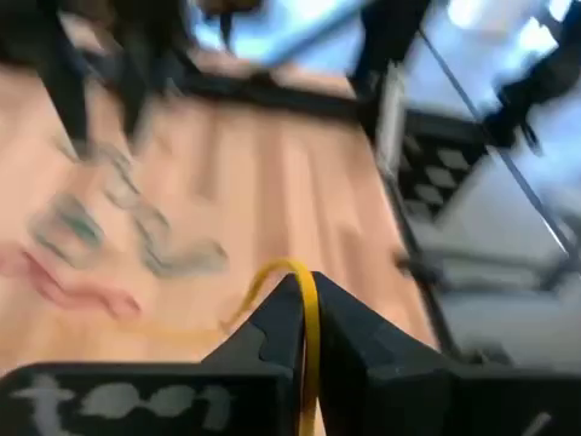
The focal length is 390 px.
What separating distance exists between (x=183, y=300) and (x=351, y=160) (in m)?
0.337

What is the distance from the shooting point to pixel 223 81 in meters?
0.610

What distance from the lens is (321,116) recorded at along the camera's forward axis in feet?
2.122

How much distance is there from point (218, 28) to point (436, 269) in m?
0.355

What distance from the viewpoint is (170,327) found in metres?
0.336

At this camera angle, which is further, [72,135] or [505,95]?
[505,95]

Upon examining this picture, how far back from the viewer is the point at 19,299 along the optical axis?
319 millimetres

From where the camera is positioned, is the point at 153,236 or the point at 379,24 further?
the point at 379,24

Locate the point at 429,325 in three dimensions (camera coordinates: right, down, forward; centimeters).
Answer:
(14.2, 11.0, 40.9)

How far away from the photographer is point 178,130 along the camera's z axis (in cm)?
53.4

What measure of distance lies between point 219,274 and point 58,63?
0.243 meters

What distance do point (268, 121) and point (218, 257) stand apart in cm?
27.9

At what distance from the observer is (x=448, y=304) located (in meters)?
0.436

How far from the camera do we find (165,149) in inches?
19.63

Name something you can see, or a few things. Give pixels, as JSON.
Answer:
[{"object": "yellow band", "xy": [311, 317]}]

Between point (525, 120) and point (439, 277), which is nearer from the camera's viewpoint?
point (439, 277)

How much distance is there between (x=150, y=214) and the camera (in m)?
0.418

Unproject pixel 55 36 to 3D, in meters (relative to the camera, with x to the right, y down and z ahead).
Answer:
(-0.119, -0.092, 0.192)
